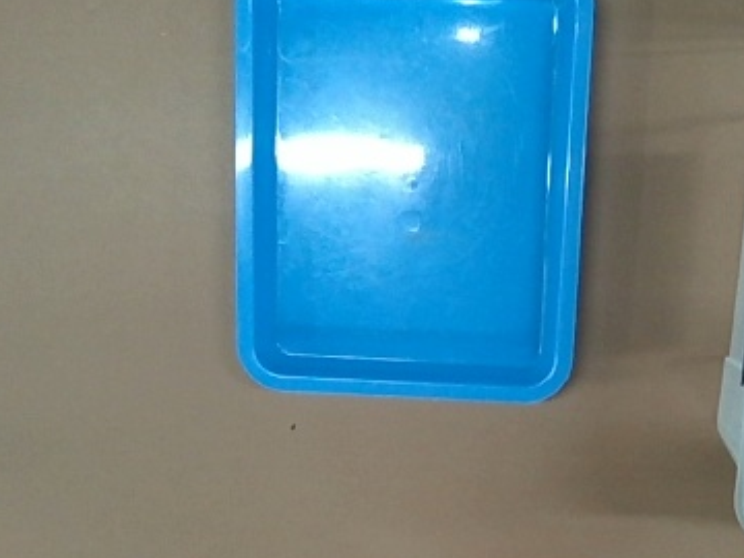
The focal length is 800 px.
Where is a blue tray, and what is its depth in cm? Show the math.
Pixel: (414, 85)
Opposite edges: (238, 167), (581, 179)
Apparent size = √((581 - 238)² + (179 - 167)²) = 343 px
Physical size ≈ 26.1 cm
Distance from the camera = focal length · physical size / apparent size = 800 · 26.1 / 343 = 60.9 cm
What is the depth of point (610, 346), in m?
0.653
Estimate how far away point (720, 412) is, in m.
0.659
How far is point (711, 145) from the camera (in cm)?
62.4
